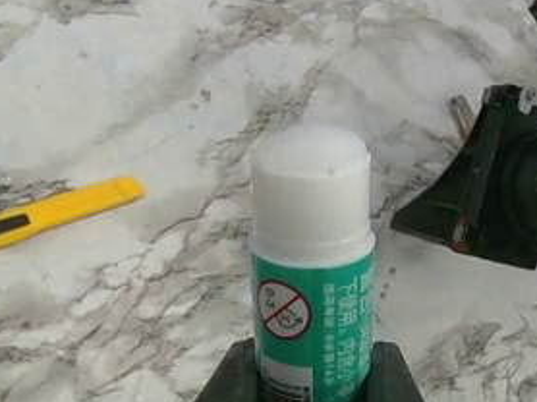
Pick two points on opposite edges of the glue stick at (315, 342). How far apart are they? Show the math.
True size ~ 1.8 cm
Opposite edges: (255, 343), (370, 342)
Size in the image = sqrt((370 - 255)**2 + (343 - 342)**2) = 115 px
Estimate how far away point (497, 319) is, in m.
0.560
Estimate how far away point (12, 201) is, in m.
0.388
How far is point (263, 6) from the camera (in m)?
0.509
